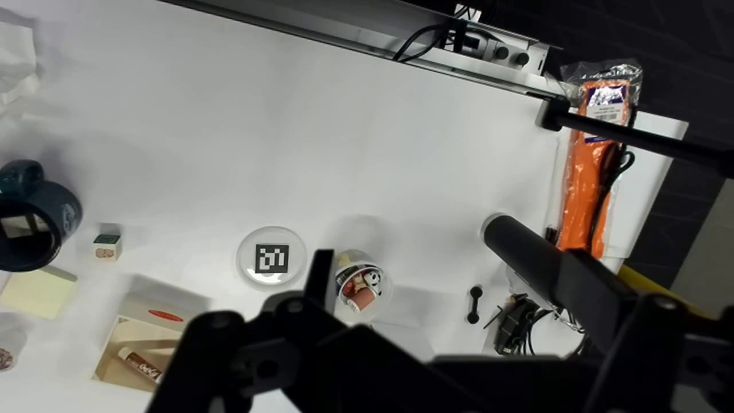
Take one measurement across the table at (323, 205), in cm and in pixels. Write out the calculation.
Actual size ~ 81.3 cm
Edges: (83, 205), (556, 205)
Size in the image = 556 - 83 = 473 px
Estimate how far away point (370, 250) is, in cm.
76.7
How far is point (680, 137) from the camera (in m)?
0.848
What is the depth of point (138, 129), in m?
0.605
